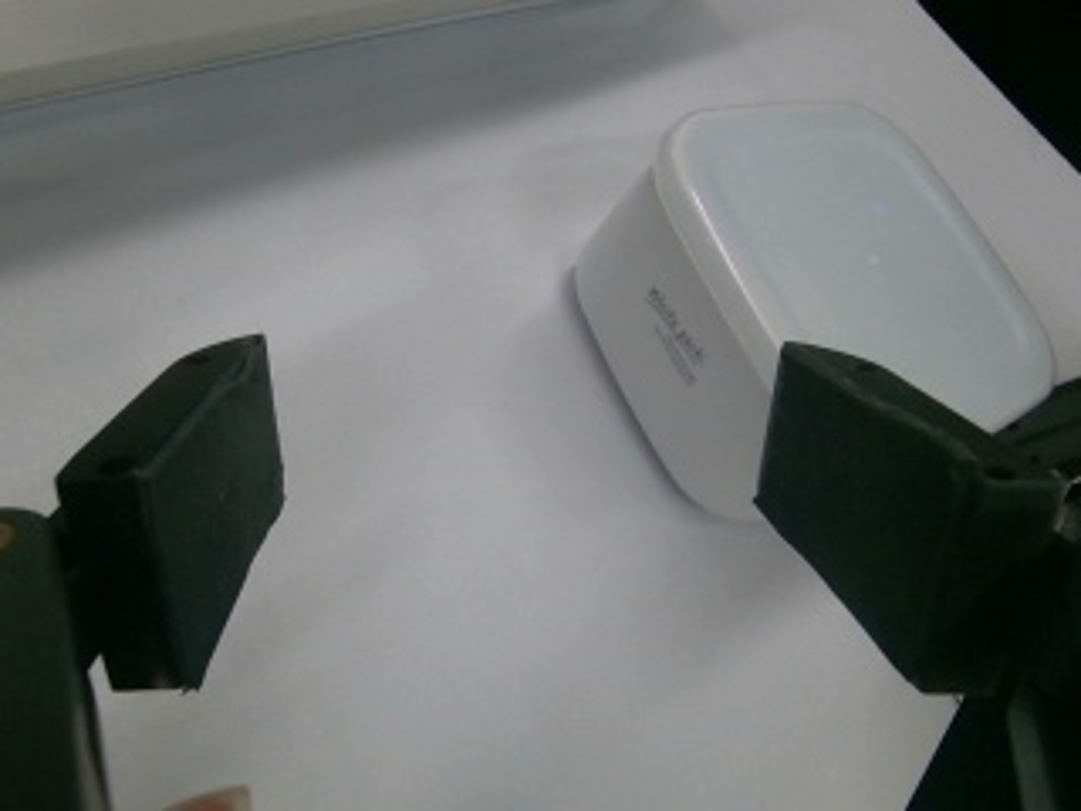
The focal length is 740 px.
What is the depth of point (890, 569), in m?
0.08
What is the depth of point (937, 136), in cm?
42.1
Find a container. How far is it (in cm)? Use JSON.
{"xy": [809, 285], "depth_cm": 19.1}
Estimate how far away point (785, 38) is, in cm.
39.3
